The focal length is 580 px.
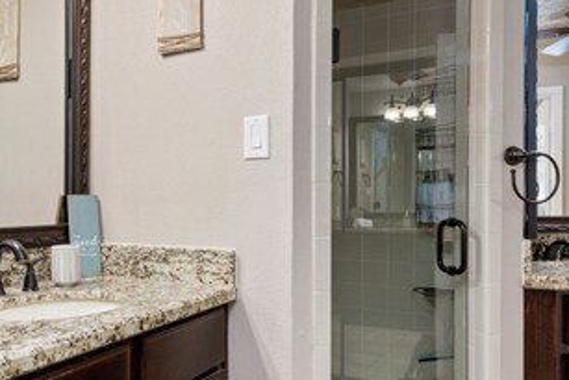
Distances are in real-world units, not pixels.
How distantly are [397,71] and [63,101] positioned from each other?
1.12m

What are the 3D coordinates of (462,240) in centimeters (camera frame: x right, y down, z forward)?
(55, 16, 198)

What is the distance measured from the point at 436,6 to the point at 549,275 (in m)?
0.94

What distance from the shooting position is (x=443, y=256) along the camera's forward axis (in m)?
2.02

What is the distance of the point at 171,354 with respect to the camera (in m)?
1.37

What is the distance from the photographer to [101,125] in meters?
1.88

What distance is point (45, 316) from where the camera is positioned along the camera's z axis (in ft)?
4.65

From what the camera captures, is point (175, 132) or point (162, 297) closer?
point (162, 297)

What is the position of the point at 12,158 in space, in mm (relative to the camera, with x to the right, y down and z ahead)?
(-835, -97, 1650)

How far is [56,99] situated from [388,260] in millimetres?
1235

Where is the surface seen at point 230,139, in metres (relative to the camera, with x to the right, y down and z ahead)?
(-0.16, -0.15, 1.69)

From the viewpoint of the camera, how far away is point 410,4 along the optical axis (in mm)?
2037

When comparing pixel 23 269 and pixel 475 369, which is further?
pixel 475 369

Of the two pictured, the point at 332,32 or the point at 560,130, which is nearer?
the point at 332,32

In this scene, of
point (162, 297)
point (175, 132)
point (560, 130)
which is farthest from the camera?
point (560, 130)

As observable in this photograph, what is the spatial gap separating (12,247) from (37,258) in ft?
0.93

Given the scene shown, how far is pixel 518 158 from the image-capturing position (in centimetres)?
192

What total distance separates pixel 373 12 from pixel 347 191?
61 cm

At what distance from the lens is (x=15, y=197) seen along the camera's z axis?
167 centimetres

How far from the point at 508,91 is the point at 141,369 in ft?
4.61

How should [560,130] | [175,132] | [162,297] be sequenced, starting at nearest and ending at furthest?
[162,297] → [175,132] → [560,130]

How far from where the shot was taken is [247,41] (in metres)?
1.67

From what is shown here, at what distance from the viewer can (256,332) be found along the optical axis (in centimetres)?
166
